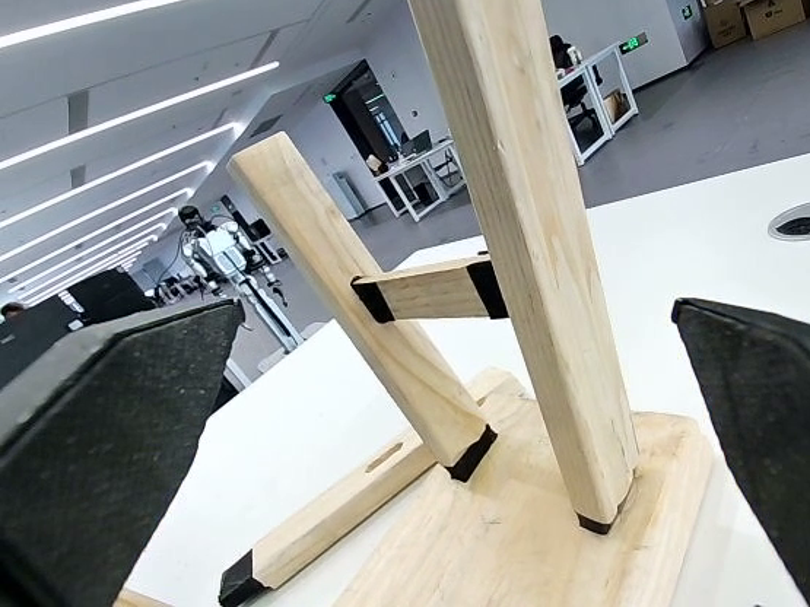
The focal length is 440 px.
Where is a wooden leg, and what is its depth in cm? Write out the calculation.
Pixel: (326, 248)
Edges: (253, 146), (477, 461)
Apparent size = √((477 - 253)² + (461 - 146)²) = 387 px
True size ≈ 21.9 cm
Distance = focal length · true size / apparent size = 440 · 21.9 / 387 = 24.9 cm
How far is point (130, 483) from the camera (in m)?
0.067
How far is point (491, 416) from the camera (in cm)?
29.1
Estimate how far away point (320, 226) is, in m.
0.252
